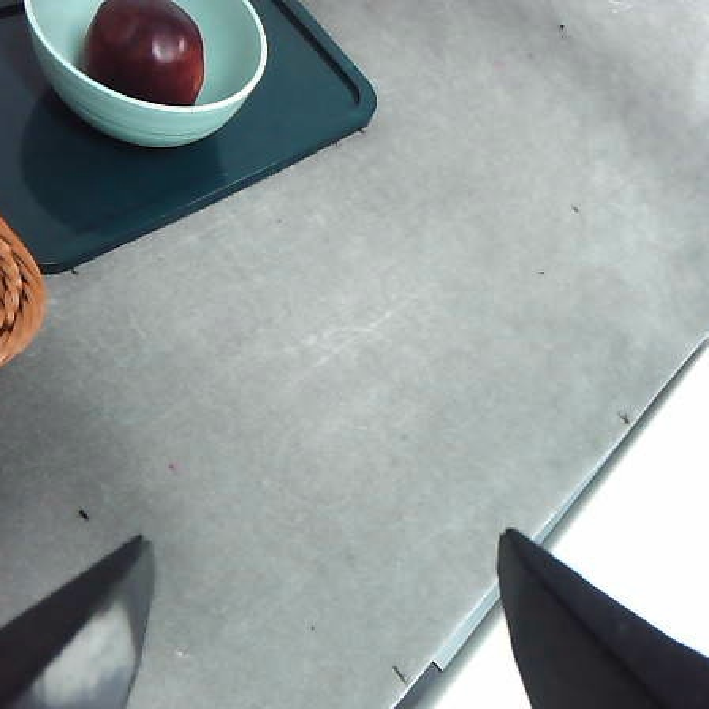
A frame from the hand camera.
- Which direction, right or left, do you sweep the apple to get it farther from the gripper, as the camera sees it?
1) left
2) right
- 1) left
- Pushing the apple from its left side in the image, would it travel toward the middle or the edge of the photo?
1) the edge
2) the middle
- 2) the middle
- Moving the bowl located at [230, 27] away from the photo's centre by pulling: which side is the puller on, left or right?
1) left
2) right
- 1) left
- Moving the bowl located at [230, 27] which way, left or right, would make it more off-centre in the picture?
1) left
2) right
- 1) left
